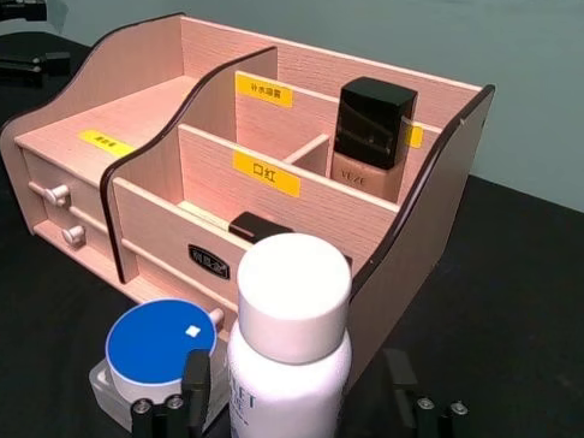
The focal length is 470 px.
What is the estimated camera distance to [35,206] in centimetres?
36.3

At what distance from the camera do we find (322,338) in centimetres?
14.0

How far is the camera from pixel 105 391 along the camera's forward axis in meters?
0.231

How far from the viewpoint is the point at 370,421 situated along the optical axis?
0.854 feet

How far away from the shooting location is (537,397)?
0.913 feet

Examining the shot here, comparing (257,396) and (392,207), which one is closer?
(257,396)

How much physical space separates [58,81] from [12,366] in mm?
487

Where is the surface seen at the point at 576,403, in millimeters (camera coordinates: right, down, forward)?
(163, 106, 276)

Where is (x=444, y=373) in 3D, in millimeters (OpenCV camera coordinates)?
(92, 93, 288)

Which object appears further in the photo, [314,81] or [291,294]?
[314,81]

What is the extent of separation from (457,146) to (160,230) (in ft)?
0.578

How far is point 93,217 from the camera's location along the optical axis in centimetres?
32.0

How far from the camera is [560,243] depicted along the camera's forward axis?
39.5 centimetres

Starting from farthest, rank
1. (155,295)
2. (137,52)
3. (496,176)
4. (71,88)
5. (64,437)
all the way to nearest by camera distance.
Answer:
(496,176)
(137,52)
(71,88)
(155,295)
(64,437)

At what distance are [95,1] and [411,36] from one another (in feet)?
1.677

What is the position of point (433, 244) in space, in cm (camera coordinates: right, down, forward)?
(9.6, 1.8, 32.5)

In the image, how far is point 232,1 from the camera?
0.571 meters

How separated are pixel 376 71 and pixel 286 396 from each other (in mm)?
252

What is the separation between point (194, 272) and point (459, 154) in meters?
0.172

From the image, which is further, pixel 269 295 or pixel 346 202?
pixel 346 202

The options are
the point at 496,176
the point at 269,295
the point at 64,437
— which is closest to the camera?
the point at 269,295

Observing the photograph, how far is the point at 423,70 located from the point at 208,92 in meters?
0.252

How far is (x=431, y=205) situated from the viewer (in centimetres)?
26.9
